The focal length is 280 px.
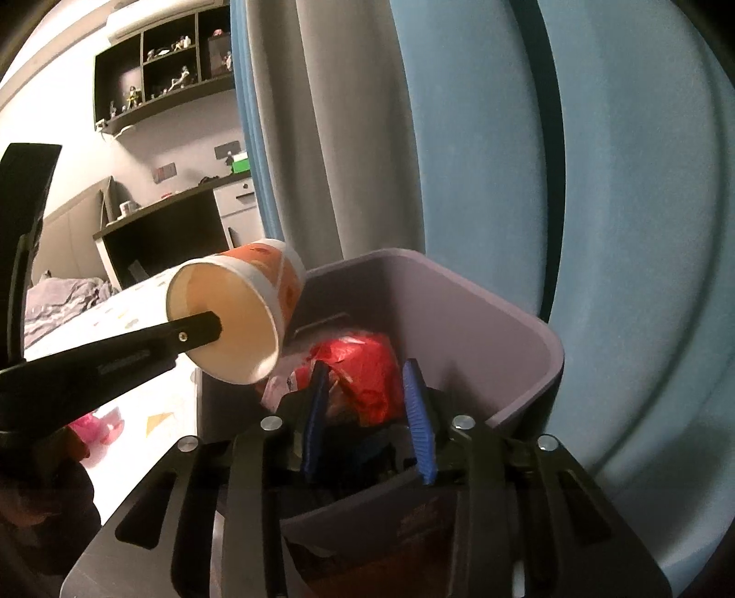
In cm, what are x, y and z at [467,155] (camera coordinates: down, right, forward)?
(-10.6, 7.5, 17.8)

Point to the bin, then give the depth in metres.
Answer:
(529,362), 0.176 metres

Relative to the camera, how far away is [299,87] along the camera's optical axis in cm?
29.0

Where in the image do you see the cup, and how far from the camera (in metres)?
[239, 322], 0.154 metres

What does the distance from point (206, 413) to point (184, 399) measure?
9.1cm

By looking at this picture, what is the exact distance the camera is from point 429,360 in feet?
1.054

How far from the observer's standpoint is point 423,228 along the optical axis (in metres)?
0.306

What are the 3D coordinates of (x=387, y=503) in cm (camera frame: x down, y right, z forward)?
(9.1, 1.0, 10.5)

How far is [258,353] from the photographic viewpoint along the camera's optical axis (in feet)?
0.502

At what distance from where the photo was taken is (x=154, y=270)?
135.9 centimetres

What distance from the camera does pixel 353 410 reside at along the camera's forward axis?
0.113 metres

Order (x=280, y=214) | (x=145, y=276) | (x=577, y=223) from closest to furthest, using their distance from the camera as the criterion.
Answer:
(x=577, y=223) < (x=280, y=214) < (x=145, y=276)

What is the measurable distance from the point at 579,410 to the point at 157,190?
211.6 centimetres

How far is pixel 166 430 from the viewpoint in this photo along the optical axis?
17.5 cm

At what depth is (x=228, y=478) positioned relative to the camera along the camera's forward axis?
6.3 cm

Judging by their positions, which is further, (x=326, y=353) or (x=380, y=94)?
(x=380, y=94)

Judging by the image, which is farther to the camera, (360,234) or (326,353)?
(360,234)

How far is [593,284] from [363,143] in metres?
0.250

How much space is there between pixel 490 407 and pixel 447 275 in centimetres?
12.8

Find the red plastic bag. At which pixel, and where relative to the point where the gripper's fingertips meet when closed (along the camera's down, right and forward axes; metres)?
(363, 373), offset (-0.007, -0.002, -0.014)
